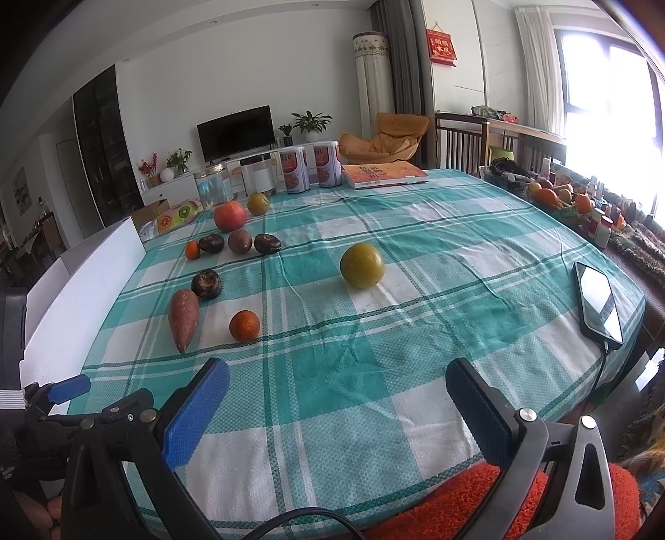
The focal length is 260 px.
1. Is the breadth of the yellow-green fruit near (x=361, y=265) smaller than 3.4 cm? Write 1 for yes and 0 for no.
0
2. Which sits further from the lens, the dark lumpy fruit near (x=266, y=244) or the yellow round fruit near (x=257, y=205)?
It would be the yellow round fruit.
